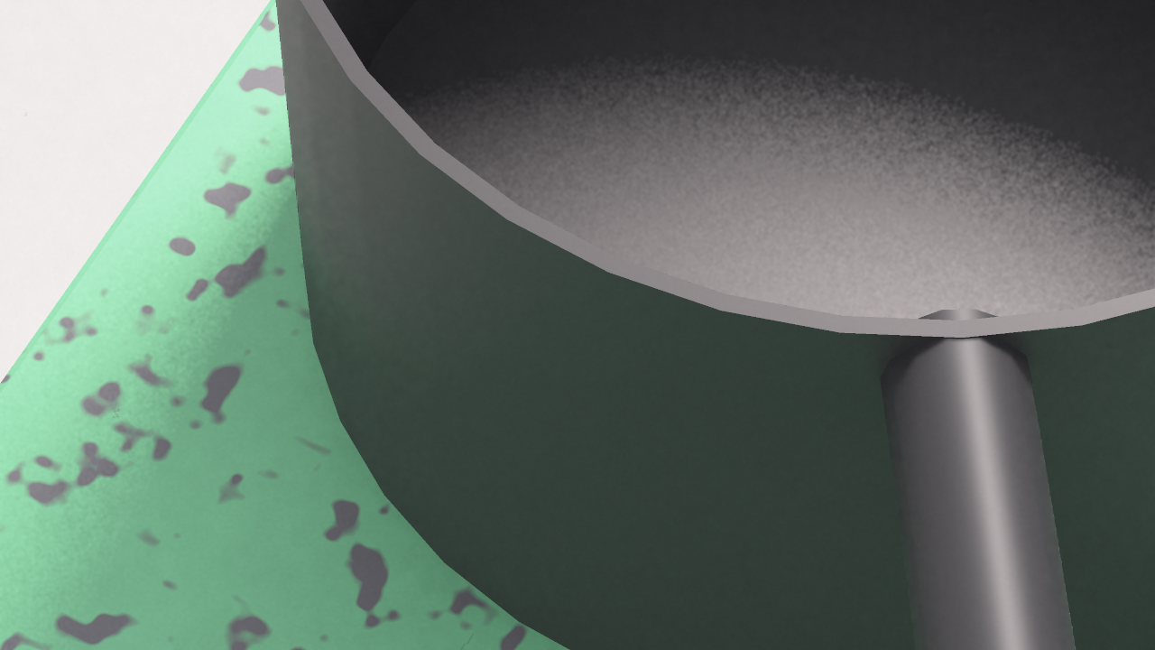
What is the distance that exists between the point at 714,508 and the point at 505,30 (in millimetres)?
154

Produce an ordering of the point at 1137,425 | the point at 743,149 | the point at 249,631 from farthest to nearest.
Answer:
the point at 743,149, the point at 249,631, the point at 1137,425

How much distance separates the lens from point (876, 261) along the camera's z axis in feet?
2.70

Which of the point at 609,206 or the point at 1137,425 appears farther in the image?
the point at 609,206

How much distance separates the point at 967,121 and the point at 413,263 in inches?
6.01

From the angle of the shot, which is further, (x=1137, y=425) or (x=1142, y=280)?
(x=1142, y=280)

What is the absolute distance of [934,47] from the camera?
852mm

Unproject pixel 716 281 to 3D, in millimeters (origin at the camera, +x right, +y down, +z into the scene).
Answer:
(24, -8, 821)

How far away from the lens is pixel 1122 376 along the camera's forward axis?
2.285 feet

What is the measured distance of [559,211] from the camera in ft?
2.72

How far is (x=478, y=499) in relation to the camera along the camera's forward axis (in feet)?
2.51

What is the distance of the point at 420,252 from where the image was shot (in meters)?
0.72

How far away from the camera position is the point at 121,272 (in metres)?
0.83

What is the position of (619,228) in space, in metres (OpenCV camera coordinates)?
(0.007, -0.017, 0.828)

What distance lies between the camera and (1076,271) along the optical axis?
82.4 cm

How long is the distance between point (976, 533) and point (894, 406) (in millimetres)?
33

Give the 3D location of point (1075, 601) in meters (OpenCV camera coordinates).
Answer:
(0.079, 0.044, 0.751)

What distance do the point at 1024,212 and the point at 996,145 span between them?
0.01 metres

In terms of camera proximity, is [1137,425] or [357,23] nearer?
[1137,425]

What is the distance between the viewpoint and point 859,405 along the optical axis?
2.282ft

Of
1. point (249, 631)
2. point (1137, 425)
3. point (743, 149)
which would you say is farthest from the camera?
point (743, 149)

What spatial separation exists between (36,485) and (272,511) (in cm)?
4.0

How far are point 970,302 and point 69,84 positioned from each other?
0.85 meters
